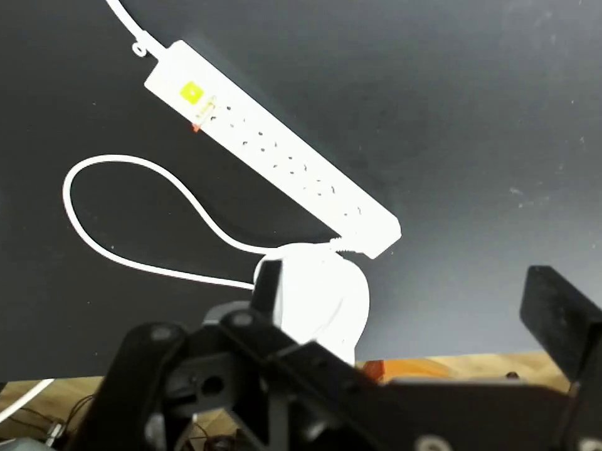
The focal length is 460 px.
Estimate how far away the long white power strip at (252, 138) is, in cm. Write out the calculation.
Real size ≈ 35.1 cm
Edge pixels: (136, 42), (385, 249)
Apparent size = √((385 - 136)² + (249 - 42)²) = 324 px
Depth = focal length · real size / apparent size = 460 · 35.1 / 324 = 49.8 cm
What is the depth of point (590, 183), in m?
0.554
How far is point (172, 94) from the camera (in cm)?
46.3
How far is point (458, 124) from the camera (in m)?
0.514
